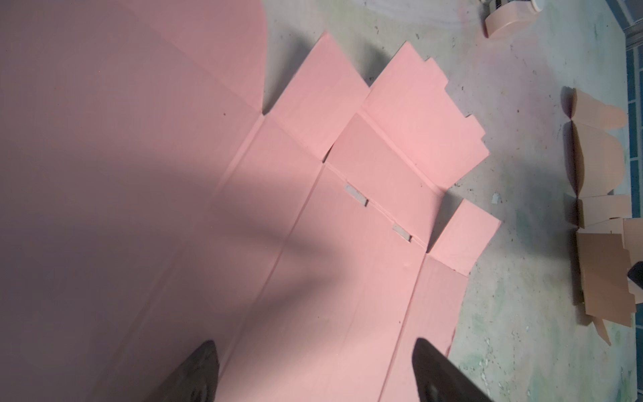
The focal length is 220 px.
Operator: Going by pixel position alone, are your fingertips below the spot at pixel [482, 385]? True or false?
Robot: false
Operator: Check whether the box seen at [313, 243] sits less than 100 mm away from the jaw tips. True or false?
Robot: true
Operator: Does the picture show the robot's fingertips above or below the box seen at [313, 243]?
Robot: below
